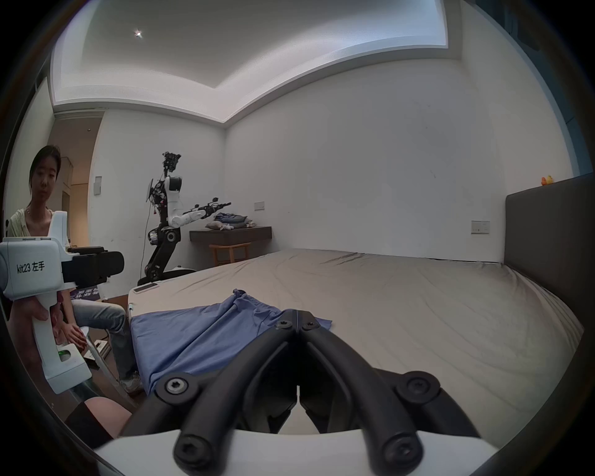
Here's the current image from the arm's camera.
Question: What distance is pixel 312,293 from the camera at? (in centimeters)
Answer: 71.6 centimeters

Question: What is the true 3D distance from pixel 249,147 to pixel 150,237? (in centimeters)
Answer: 157.4 centimeters

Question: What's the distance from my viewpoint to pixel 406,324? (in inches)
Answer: 16.3 inches

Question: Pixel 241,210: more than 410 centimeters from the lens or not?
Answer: no

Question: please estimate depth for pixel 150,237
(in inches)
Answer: 47.0 inches

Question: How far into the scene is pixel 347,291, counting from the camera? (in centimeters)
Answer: 70.2 centimeters

